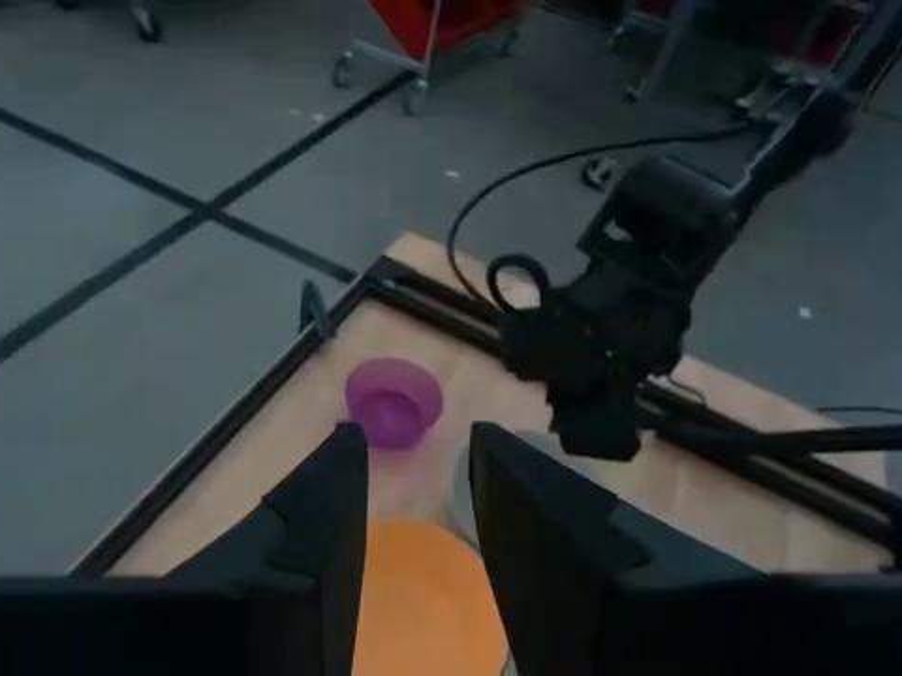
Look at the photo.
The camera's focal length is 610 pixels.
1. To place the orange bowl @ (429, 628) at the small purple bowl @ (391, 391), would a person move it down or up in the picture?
Up
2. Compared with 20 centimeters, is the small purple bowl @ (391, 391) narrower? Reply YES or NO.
YES
